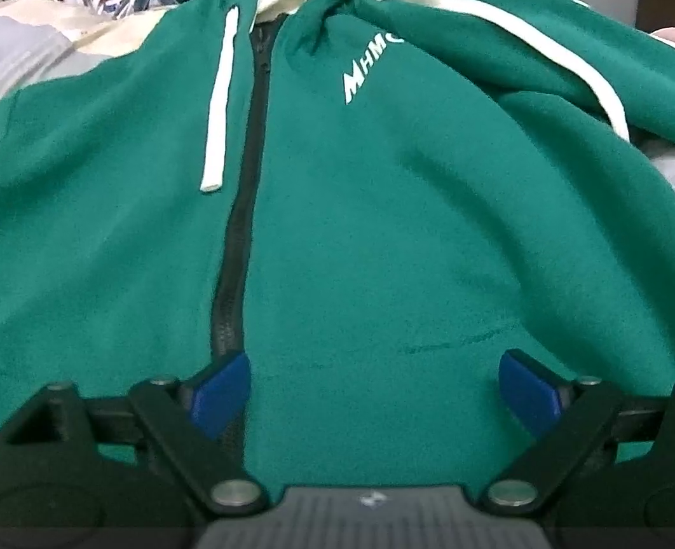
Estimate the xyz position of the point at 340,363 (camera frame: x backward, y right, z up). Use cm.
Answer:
(-18.9, 0.1, -3.6)

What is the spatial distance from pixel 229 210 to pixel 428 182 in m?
0.116

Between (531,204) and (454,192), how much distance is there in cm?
4.3

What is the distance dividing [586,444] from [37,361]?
24.4 centimetres

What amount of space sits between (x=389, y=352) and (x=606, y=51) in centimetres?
23.4

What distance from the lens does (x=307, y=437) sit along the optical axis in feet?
0.555

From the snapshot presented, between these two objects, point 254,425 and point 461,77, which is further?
point 461,77

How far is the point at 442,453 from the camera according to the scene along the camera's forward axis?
15.9 cm

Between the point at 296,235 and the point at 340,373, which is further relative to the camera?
the point at 296,235

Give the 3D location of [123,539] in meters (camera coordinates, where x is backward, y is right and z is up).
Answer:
(-0.048, -0.027, -0.033)

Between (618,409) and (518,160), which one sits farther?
(518,160)

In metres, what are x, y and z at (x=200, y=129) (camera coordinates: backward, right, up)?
(-0.340, -0.106, 0.109)

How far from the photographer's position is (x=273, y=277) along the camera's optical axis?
0.227 metres

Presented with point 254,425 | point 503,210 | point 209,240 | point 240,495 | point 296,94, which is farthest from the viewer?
point 296,94

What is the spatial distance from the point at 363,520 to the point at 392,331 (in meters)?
0.143

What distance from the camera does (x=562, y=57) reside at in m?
0.243

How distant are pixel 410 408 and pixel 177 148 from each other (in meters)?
0.253

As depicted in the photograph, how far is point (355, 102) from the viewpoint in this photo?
33.6 centimetres

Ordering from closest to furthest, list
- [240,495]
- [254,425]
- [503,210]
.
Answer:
[240,495] → [254,425] → [503,210]

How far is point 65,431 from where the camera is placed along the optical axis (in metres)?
0.075

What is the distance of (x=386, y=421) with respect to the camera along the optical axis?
0.556 ft

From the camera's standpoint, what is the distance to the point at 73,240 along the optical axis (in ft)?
0.880

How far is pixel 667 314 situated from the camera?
0.164 metres
